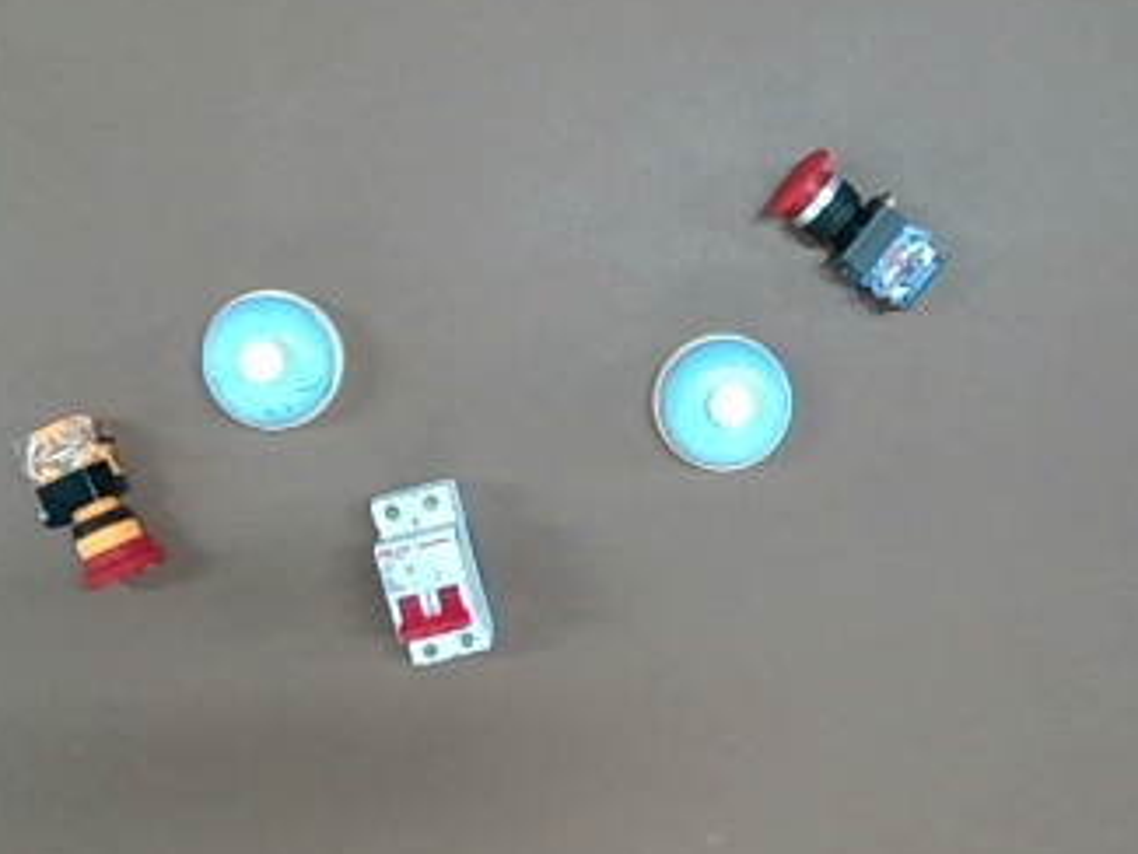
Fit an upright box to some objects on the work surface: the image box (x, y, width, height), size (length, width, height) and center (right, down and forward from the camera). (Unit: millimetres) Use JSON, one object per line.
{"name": "white circuit breaker", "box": [371, 480, 123, 185], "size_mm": [76, 40, 69], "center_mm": [-60, 64, 612]}
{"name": "light blue round button", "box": [203, 290, 140, 140], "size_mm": [59, 57, 40], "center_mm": [-133, -30, 620]}
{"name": "light blue round button", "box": [655, 332, 136, 140], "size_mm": [60, 56, 37], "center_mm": [70, -11, 624]}

